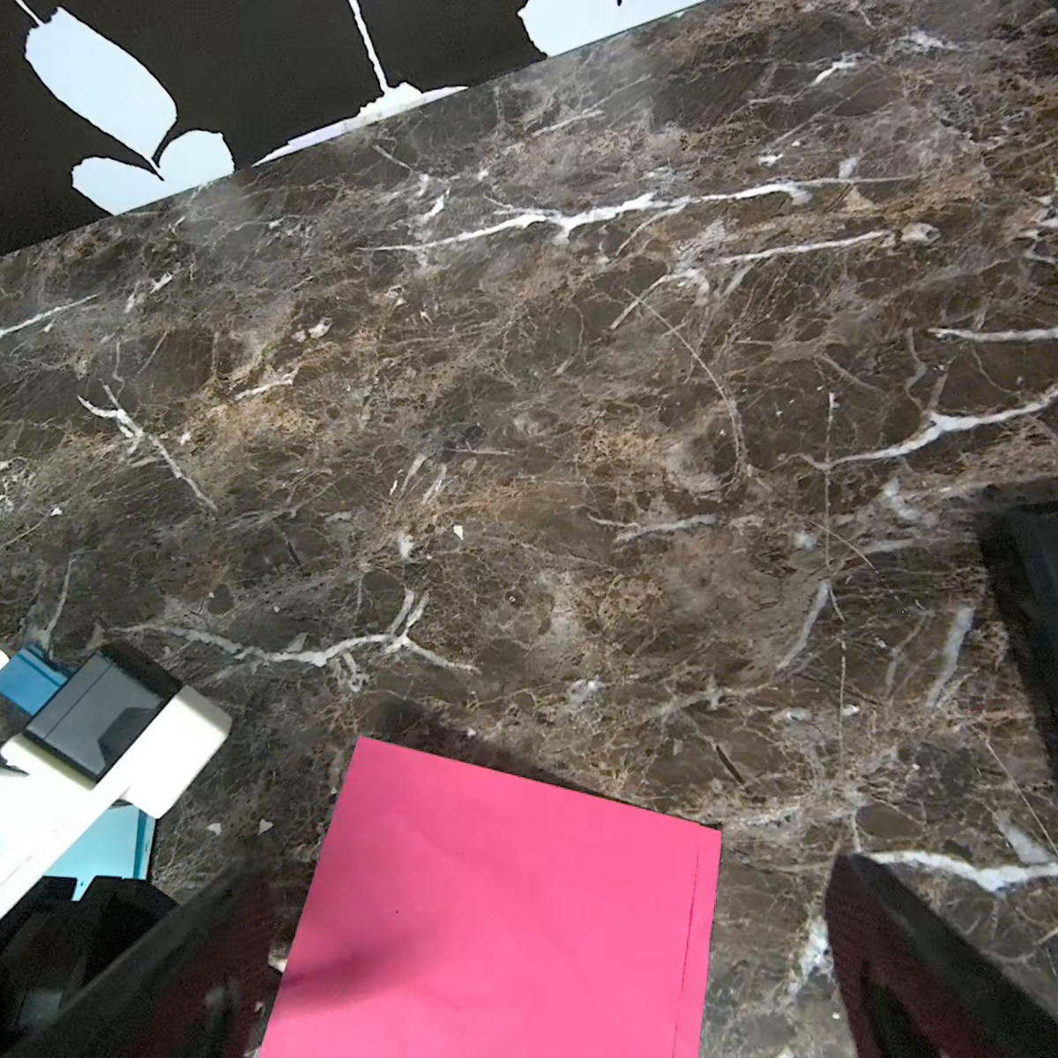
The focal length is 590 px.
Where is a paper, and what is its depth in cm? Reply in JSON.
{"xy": [506, 923], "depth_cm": 23.3}
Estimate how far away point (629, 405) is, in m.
0.32
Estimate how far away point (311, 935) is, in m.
0.23
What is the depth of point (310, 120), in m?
0.47
